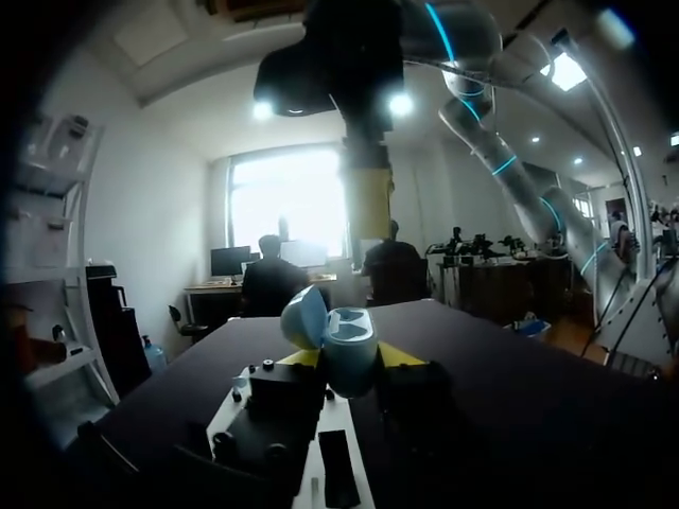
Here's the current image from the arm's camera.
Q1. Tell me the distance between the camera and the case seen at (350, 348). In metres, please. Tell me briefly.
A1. About 0.08 m.

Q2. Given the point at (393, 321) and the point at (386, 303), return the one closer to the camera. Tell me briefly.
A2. The point at (393, 321) sits closer.

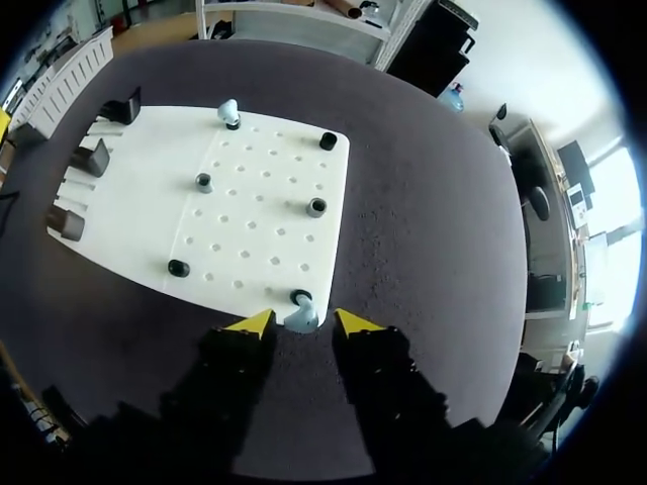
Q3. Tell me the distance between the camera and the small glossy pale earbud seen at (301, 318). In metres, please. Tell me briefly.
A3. About 0.10 m.

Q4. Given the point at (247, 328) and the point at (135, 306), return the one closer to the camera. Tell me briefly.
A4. The point at (247, 328) sits closer.

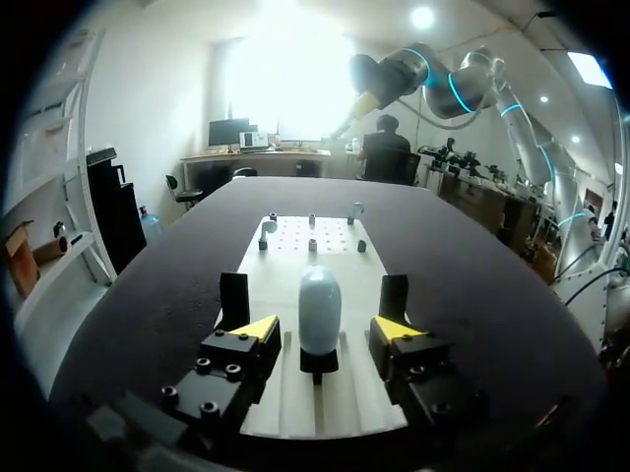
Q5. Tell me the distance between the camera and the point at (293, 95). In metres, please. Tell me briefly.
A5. About 2.09 m.

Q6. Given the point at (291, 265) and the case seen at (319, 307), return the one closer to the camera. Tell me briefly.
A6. The case seen at (319, 307) sits closer.

